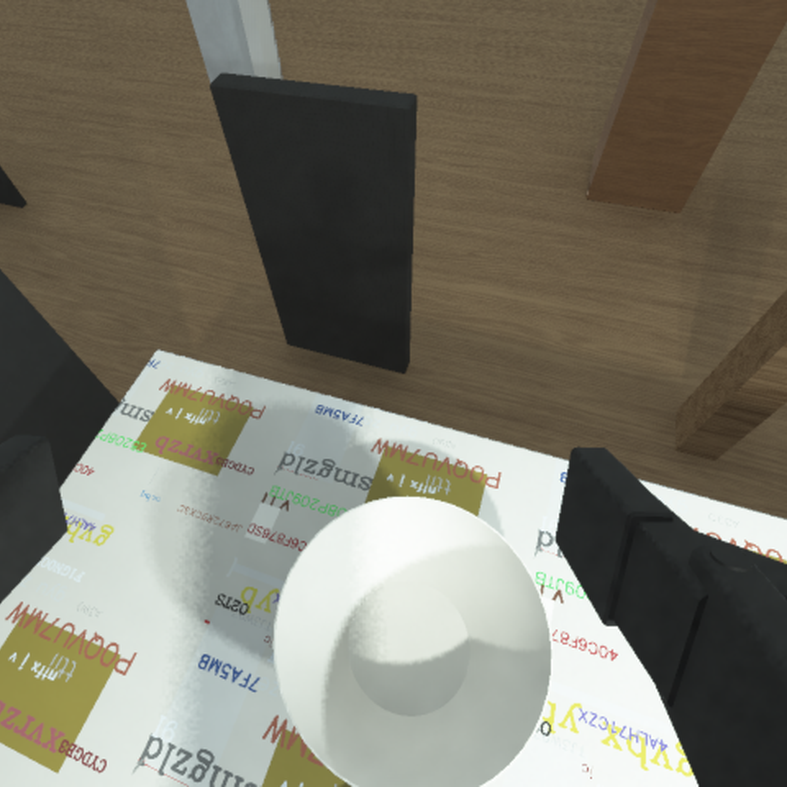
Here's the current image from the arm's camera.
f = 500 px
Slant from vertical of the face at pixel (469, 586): 30°
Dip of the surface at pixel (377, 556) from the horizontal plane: 60°
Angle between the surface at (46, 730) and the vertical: 90°
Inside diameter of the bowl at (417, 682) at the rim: 5.7 inches
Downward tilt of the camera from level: 57°
